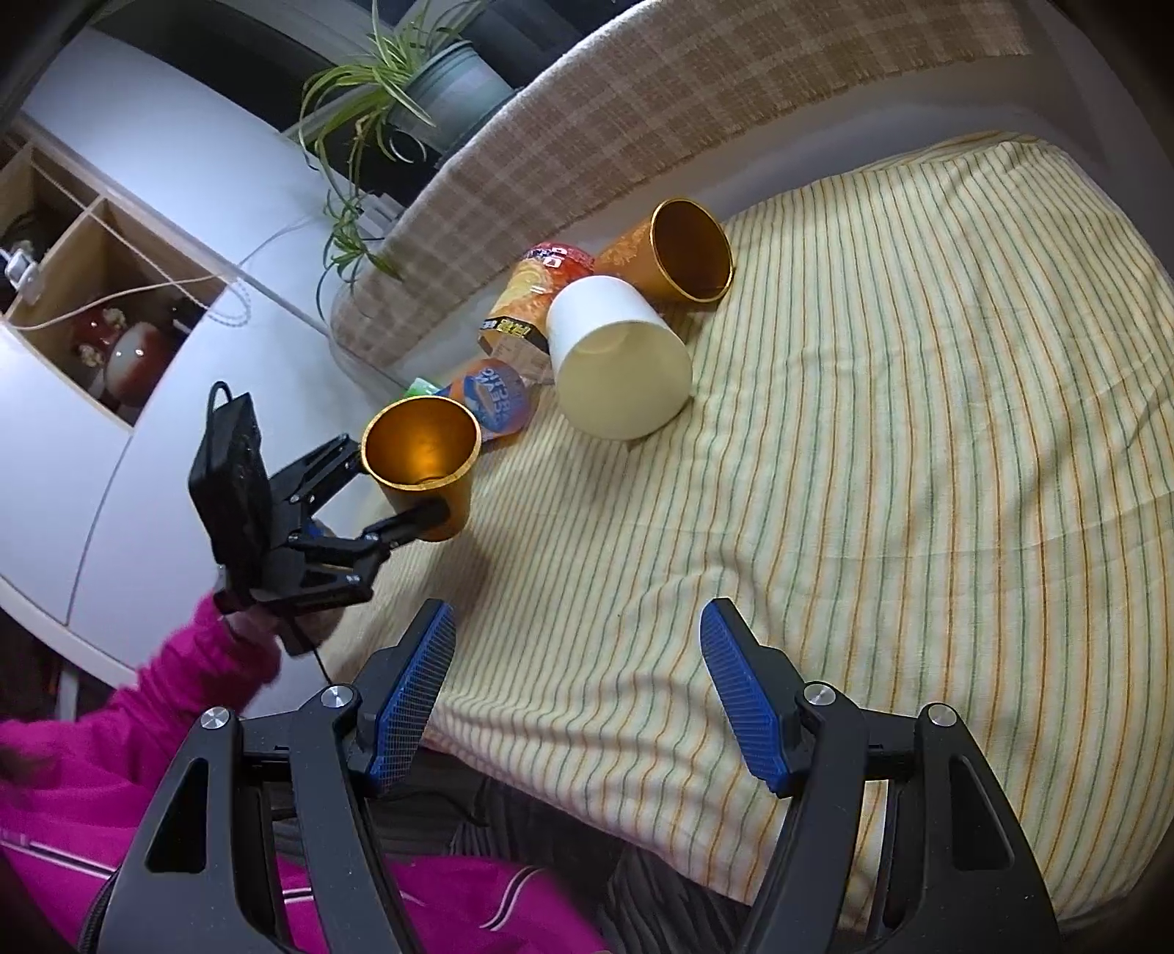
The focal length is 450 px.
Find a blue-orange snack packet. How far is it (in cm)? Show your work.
Pixel: (496, 401)
Opposite edges: (469, 365), (520, 431)
Size in the image = √((520 - 469)² + (431 - 365)²) = 83 px
True size ≈ 6.9 cm
Depth = focal length · true size / size in the image = 450 · 6.9 / 83 = 37.4 cm
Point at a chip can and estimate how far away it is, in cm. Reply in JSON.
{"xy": [533, 294], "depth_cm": 31.4}
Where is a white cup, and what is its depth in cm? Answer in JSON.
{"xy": [621, 368], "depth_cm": 22.6}
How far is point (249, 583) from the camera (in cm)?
21.3
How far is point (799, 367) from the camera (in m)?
0.202
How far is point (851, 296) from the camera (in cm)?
19.4
